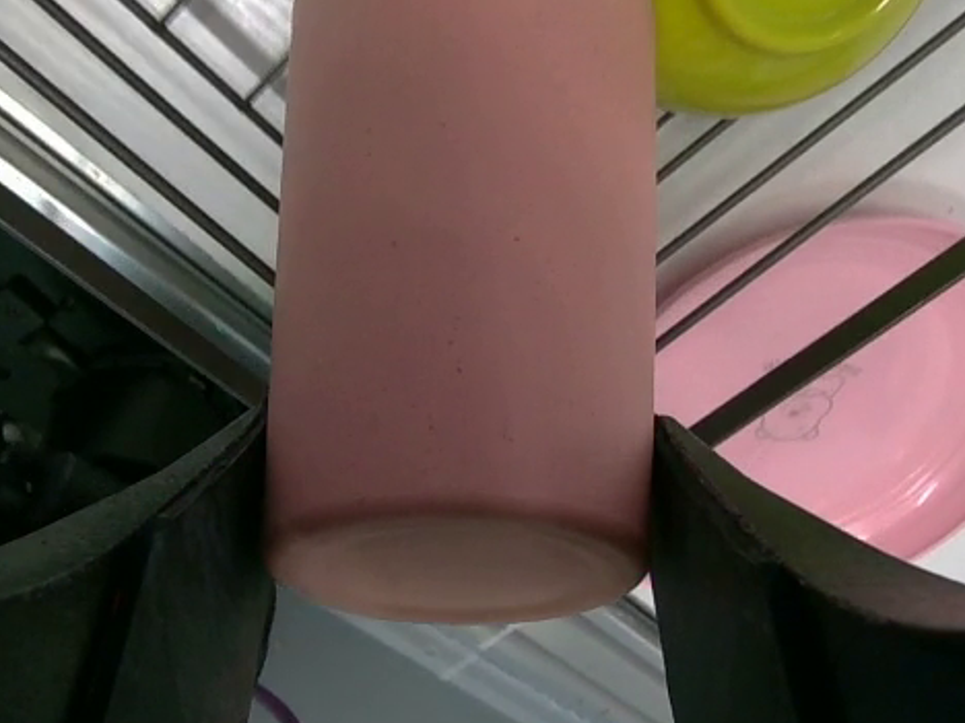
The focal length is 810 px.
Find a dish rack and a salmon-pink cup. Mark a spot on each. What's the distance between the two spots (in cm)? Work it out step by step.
Dish rack: at (5, 17), depth: about 23.7 cm
Salmon-pink cup: at (464, 382), depth: about 10.9 cm
Offset in the image plane: about 17.4 cm
Depth offset = 23.7 - 10.9 = 12.8 cm
Straight-line distance = sqrt(offset in the image plane^2 + depth offset^2) = sqrt(17.4^2 + 12.8^2) = 21.6 cm
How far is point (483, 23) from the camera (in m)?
0.124
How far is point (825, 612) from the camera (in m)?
0.064
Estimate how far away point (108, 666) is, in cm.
7.7
